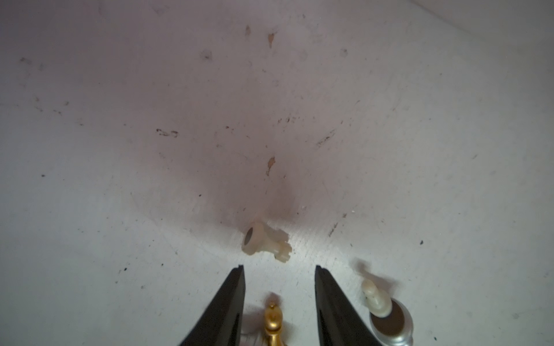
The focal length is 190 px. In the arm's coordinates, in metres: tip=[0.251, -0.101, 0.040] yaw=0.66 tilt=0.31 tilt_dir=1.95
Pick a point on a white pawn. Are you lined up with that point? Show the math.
White pawn: at (374, 299)
Going straight down, the gripper lands at: (274, 251)
Error right in the picture ≈ 0.063 m
Error up in the picture ≈ -0.033 m
Picture right, in the arm's axes = (cos(yaw), sin(yaw)) = (cos(0.66), sin(0.66)) = (0.790, 0.613)
Picture up, in the arm's axes = (-sin(yaw), cos(yaw)) = (-0.613, 0.790)
Move = error right × picture right + error up × picture up = 0.063 × (0.790, 0.613) + (-0.033) × (-0.613, 0.790) = (0.070, 0.013) m
Goal = tip + move = (0.251, -0.101) + (0.070, 0.013) = (0.321, -0.088) m
Distance to move = √(0.070² + 0.013²) = 0.071 m
Lined up (within 0.02 m)? 0.071 ≥ 0.02, so no
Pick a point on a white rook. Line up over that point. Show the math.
White rook: at (265, 242)
Going straight down, the gripper lands at: (274, 251)
Error right in the picture ≈ -0.007 m
Error up in the picture ≈ 0.008 m
Picture right, in the arm's axes = (cos(yaw), sin(yaw)) = (cos(0.66), sin(0.66)) = (0.790, 0.613)
Picture up, in the arm's axes = (-sin(yaw), cos(yaw)) = (-0.613, 0.790)
Move = error right × picture right + error up × picture up = -0.007 × (0.790, 0.613) + 0.008 × (-0.613, 0.790) = (-0.010, 0.002) m
Goal = tip + move = (0.251, -0.101) + (-0.010, 0.002) = (0.241, -0.099) m
Distance to move = √((-0.010)² + 0.002²) = 0.010 m
Lined up before the move (within 0.02 m)? 0.010 < 0.02, so yes
